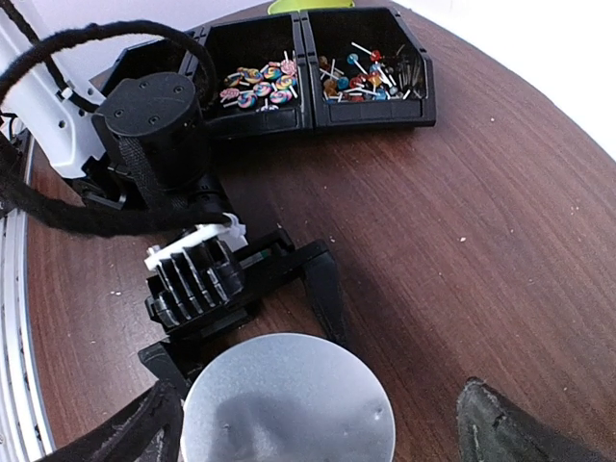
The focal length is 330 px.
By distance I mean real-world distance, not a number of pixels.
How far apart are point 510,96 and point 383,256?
0.997 feet

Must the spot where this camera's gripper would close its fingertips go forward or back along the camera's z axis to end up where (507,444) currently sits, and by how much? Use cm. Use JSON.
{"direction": "back", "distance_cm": 3.2}

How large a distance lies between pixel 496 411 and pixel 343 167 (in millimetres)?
263

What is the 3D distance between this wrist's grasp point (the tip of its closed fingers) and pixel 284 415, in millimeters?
24

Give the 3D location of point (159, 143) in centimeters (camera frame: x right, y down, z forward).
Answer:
(-8.3, -4.6, 16.0)

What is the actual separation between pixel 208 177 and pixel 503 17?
0.495 meters

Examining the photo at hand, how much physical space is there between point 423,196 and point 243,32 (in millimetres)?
296

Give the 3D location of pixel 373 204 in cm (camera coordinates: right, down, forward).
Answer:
(5.4, -2.2, 28.5)

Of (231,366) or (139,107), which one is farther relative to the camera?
(139,107)

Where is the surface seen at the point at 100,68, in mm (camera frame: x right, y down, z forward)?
(-430, -325, 510)

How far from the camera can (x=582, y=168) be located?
0.292 m

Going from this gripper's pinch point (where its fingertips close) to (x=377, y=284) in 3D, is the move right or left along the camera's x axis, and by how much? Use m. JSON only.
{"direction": "right", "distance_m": 0.049}

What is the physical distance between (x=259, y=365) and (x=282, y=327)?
12.2 centimetres

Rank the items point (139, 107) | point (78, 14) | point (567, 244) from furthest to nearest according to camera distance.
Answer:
point (78, 14) → point (567, 244) → point (139, 107)

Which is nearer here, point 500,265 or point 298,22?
point 500,265

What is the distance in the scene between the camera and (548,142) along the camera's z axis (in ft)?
1.028

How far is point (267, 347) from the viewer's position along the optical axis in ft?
0.393

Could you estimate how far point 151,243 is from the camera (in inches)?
11.10

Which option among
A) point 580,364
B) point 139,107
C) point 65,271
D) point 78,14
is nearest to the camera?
point 139,107

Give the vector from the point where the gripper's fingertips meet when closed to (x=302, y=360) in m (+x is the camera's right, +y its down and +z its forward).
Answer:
(-0.005, -0.005, 0.025)

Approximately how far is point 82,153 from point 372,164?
0.254m

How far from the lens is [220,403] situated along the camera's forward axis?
10.7cm

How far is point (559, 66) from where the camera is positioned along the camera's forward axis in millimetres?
336

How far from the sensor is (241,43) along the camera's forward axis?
0.368 m

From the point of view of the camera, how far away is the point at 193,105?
16.5cm

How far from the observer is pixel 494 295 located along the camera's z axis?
0.766 feet
